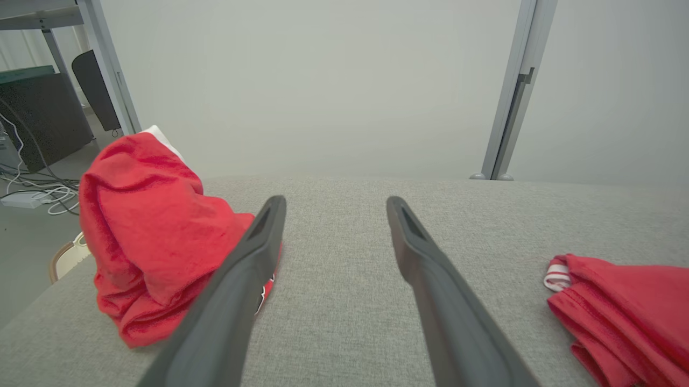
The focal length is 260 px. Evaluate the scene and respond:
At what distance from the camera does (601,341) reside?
0.514 feet

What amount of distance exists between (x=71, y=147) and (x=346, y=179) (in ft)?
6.177

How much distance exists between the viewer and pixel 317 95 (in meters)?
0.636

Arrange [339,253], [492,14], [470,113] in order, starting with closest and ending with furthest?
[339,253], [492,14], [470,113]

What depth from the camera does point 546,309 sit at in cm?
19.9

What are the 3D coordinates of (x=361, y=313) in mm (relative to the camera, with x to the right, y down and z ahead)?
(12, 97, 203)

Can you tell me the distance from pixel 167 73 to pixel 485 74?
770 mm

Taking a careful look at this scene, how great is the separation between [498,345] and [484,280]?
0.645ft

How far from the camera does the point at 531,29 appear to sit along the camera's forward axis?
526mm

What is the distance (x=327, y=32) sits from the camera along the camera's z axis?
1.859 ft

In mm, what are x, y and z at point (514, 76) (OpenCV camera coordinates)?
(371, -250, 568)

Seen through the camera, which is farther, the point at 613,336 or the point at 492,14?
the point at 492,14

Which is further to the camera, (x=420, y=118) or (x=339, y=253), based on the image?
(x=420, y=118)

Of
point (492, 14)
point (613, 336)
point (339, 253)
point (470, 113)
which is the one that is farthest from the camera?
point (470, 113)

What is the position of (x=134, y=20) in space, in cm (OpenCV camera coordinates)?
(-50.8, -40.5, 59.5)

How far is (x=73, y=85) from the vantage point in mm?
1421

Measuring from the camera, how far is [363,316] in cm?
20.0

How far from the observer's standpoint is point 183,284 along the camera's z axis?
6.72 inches

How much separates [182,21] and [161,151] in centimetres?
53.2

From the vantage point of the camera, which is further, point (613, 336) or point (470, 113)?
point (470, 113)

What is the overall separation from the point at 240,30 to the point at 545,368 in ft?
2.416

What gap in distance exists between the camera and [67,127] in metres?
1.378

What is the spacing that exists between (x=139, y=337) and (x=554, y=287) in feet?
1.023
